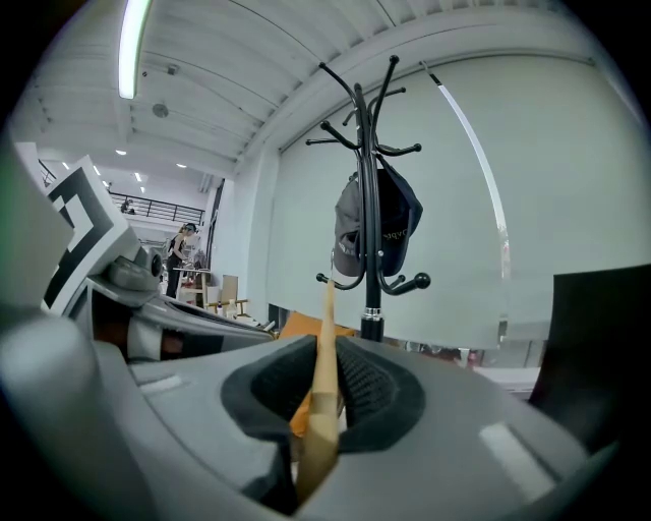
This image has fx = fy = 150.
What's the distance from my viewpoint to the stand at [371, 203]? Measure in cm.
31.4 cm
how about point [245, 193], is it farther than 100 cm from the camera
Yes
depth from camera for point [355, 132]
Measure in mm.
942 mm
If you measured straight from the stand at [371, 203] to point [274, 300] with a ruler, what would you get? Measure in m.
1.332 m
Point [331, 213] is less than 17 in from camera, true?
No
